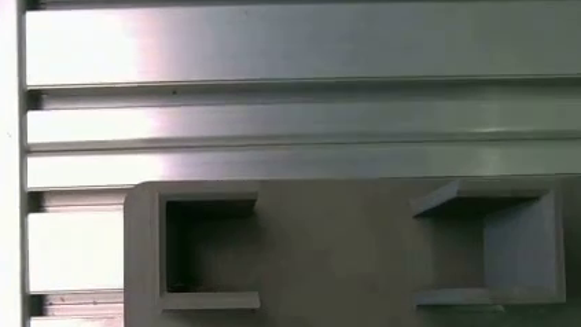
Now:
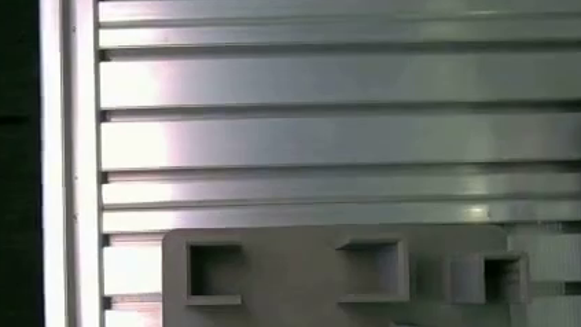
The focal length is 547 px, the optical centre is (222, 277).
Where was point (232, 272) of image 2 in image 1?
[242, 256]
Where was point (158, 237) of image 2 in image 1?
[118, 197]
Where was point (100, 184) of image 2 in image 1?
[25, 110]
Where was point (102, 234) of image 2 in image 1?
[27, 191]
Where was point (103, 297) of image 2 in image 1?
[29, 295]
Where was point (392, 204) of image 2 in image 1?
[501, 143]
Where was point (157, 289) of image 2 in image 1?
[116, 282]
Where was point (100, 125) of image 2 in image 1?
[25, 15]
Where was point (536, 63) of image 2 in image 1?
out of view
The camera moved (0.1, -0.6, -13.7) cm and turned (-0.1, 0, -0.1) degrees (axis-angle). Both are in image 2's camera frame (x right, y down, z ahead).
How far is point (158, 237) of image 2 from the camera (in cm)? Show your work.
In image 1: (118, 197)
Lens distortion: small
Without the rotation = (118, 197) rotated by (0.1, 0, 0.1) degrees = (118, 196)
Parallax in y = 196 - 237 = -41 px
Pixels from centre = 196 - 277 = -81 px
Depth = (focal length × move down - pixels from centre × move ahead) / parallax = (547 × (-0.6) - (-81) × (-13.7)) / (-41) = (-328.2 - 1109.7) / (-41) = -1437.9 / (-41) = 35.1 cm
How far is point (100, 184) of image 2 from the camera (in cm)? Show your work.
In image 1: (25, 110)
Lens distortion: small
Without the rotation = (25, 110) rotated by (0.1, 0, 0.1) degrees = (25, 109)
Parallax in x = 25 - 100 = -75 px
Pixels from centre = 25 - 222 = -197 px
Depth = (focal length × move right - pixels from centre × move ahead) / parallax = (547 × 0.1 - (-197) × (-13.7)) / (-75) = (54.7 - 2698.9) / (-75) = -2644.2 / (-75) = 35.3 cm
